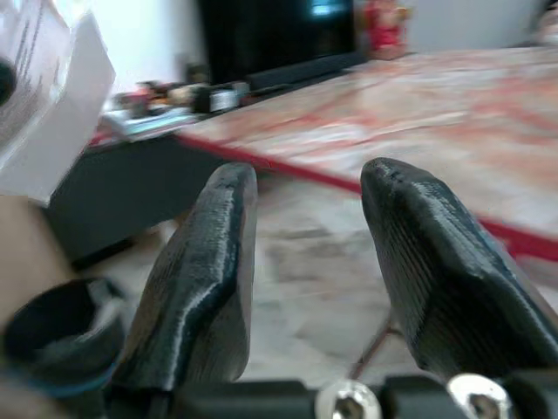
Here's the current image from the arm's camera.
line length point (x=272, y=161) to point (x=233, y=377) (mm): 378
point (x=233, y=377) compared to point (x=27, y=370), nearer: point (x=233, y=377)
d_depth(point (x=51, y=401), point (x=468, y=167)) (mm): 520
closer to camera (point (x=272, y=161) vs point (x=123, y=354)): point (x=123, y=354)
